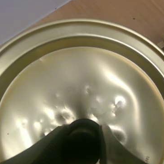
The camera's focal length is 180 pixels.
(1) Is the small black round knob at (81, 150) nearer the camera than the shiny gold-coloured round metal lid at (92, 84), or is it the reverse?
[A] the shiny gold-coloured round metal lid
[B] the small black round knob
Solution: B
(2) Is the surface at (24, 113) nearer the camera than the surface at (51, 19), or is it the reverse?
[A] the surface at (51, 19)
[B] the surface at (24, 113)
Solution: B
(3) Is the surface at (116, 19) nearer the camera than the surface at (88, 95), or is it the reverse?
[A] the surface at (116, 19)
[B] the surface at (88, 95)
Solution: B
